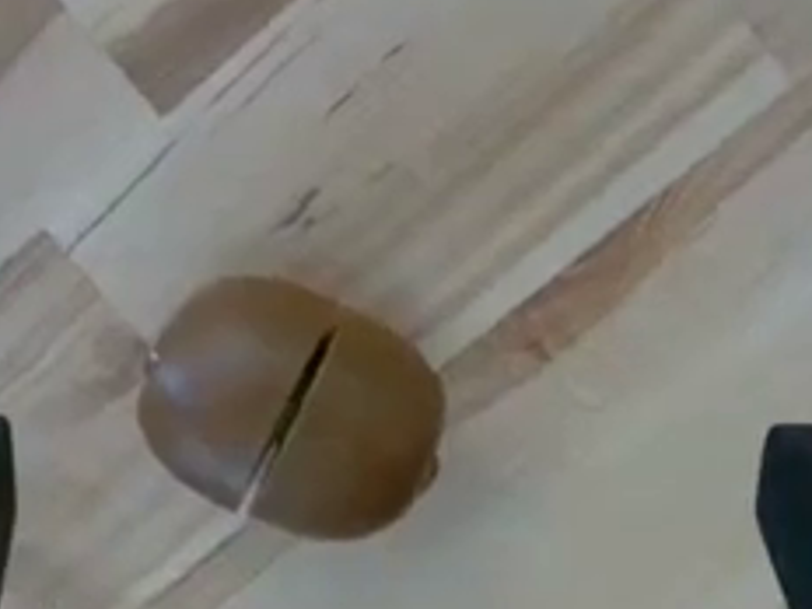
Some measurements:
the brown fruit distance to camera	9 inches
